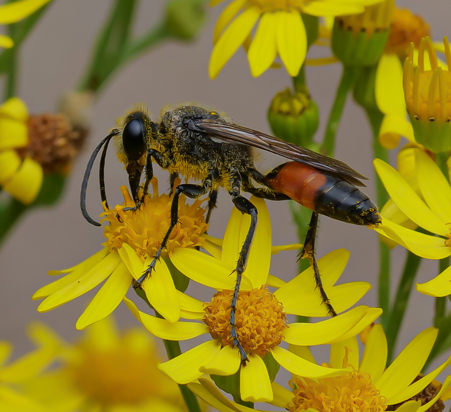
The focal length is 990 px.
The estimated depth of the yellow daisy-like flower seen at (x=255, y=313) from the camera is 7 cm.
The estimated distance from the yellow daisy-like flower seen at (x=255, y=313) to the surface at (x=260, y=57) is 2 cm.
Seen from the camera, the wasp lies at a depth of 8 cm.
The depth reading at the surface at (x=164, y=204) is 8 cm.
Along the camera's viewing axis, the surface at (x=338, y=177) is 8 cm out.
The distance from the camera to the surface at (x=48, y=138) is 10 cm.
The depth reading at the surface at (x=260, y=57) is 8 cm.
